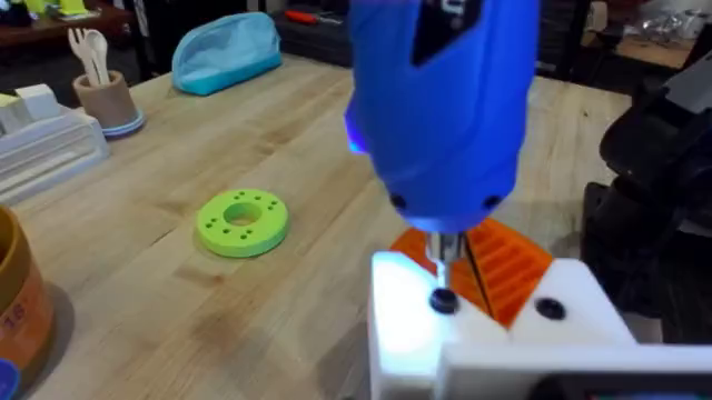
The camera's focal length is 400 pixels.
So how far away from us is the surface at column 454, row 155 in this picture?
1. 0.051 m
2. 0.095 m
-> 2
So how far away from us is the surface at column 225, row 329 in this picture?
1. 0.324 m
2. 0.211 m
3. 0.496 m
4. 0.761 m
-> 1
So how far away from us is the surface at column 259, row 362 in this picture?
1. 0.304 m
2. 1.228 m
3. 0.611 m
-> 1
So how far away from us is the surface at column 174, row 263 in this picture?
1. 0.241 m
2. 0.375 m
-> 2
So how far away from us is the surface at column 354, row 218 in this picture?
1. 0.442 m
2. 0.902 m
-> 1
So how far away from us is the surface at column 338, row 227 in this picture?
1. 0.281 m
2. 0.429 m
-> 2
